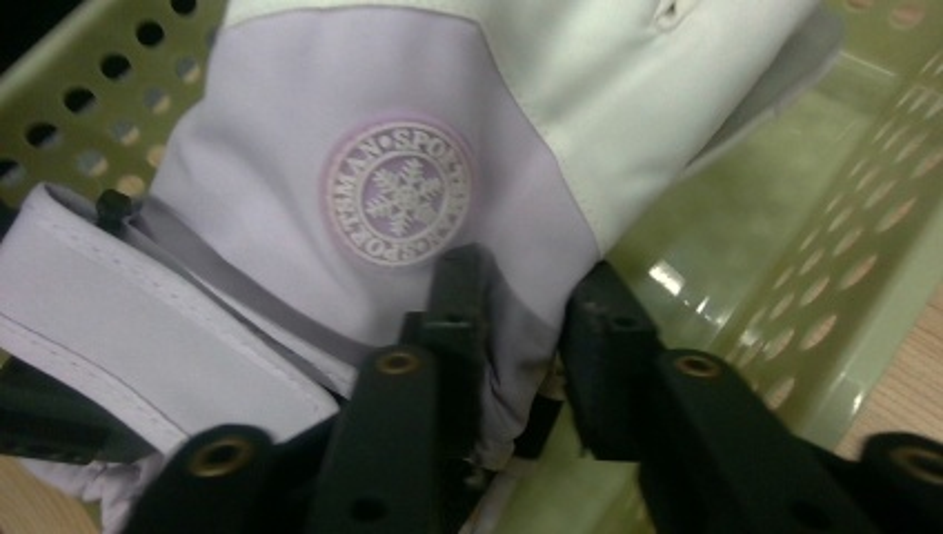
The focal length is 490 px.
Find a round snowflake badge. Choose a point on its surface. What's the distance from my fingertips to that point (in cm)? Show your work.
Where the fingertips would meet: pixel (509, 294), depth ~ 11.2 cm
Round snowflake badge: pixel (401, 170), depth ~ 9.2 cm
Ahead = object depth - fingertip depth = 9.2 - 11.2 = -2.0 cm
Right of the fingertips ~ -2.2 cm
Down from the fingertips ~ -2.5 cm
Total distance = sqrt(ahead**2 + right**2 + down**2) = sqrt((-2.0)**2 + (-2.2)**2 + (-2.5)**2) = 3.9 cm
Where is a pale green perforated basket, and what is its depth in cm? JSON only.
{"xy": [781, 259], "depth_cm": 16.1}
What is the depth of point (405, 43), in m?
0.088
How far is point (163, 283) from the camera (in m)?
0.090
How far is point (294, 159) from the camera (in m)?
0.090
